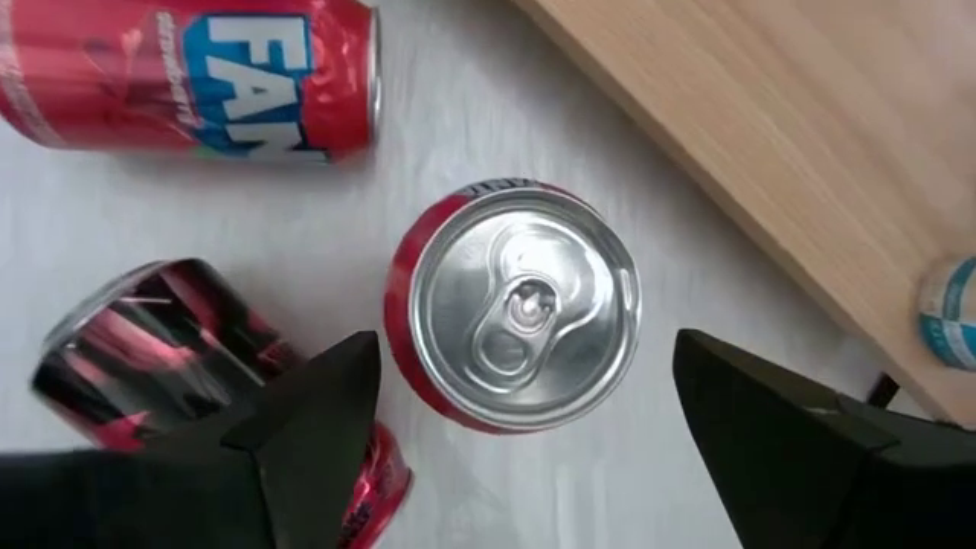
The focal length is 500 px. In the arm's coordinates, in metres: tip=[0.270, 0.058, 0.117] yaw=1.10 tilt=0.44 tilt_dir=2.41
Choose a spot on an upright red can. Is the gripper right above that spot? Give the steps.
Upright red can: pixel (526, 313)
Going straight down, the gripper lands at: (524, 352)
Offset right in the image ≈ 0.000 m
Offset up in the image ≈ 0.010 m
Image right, in the arm's axes = (cos(yaw), sin(yaw)) = (cos(1.10), sin(1.10)) = (0.454, 0.891)
Image up, in the arm's axes = (-sin(yaw), cos(yaw)) = (-0.891, 0.454)
Move = offset right × image right + offset up × image up = 0.000 × (0.454, 0.891) + 0.010 × (-0.891, 0.454) = (-0.009, 0.005) m
Target = tip + move = (0.270, 0.058) + (-0.009, 0.005) = (0.261, 0.063) m
Length of the move = √((-0.009)² + 0.005²) = 0.010 m
Lined up (within 0.02 m)? 0.010 < 0.02, so yes
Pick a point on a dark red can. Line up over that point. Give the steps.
Dark red can: pixel (153, 343)
Going straight down, the gripper lands at: (524, 352)
Offset right in the image ≈ -0.112 m
Offset up in the image ≈ -0.001 m
Image right, in the arm's axes = (cos(yaw), sin(yaw)) = (cos(1.10), sin(1.10)) = (0.454, 0.891)
Image up, in the arm's axes = (-sin(yaw), cos(yaw)) = (-0.891, 0.454)
Move = offset right × image right + offset up × image up = -0.112 × (0.454, 0.891) + (-0.001) × (-0.891, 0.454) = (-0.050, -0.100) m
Target = tip + move = (0.270, 0.058) + (-0.050, -0.100) = (0.220, -0.042) m
Length of the move = √((-0.050)² + (-0.100)²) = 0.112 m
Already lined up (within 0.02 m)? 0.112 ≥ 0.02, so no
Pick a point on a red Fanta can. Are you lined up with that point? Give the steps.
Red Fanta can: pixel (199, 77)
Going straight down, the gripper lands at: (524, 352)
Offset right in the image ≈ -0.099 m
Offset up in the image ≈ 0.085 m
Image right, in the arm's axes = (cos(yaw), sin(yaw)) = (cos(1.10), sin(1.10)) = (0.454, 0.891)
Image up, in the arm's axes = (-sin(yaw), cos(yaw)) = (-0.891, 0.454)
Move = offset right × image right + offset up × image up = -0.099 × (0.454, 0.891) + 0.085 × (-0.891, 0.454) = (-0.121, -0.050) m
Target = tip + move = (0.270, 0.058) + (-0.121, -0.050) = (0.149, 0.008) m
Length of the move = √((-0.121)² + (-0.050)²) = 0.131 m
Lined up (within 0.02 m)? 0.131 ≥ 0.02, so no
